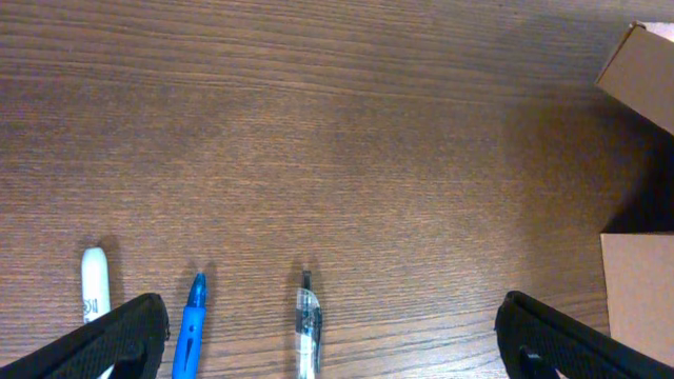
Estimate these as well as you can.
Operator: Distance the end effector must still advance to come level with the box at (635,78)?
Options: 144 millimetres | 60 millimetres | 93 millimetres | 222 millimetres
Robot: 144 millimetres
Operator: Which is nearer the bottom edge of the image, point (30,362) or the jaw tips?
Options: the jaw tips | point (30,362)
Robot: point (30,362)
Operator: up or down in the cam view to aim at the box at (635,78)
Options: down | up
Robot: up
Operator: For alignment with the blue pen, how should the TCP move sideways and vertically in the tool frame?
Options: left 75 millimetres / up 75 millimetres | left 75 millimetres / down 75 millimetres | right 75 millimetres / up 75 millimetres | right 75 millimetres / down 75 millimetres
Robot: left 75 millimetres / down 75 millimetres
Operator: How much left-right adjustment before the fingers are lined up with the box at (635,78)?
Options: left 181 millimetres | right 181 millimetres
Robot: right 181 millimetres
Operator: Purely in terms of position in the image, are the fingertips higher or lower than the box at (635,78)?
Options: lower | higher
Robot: lower
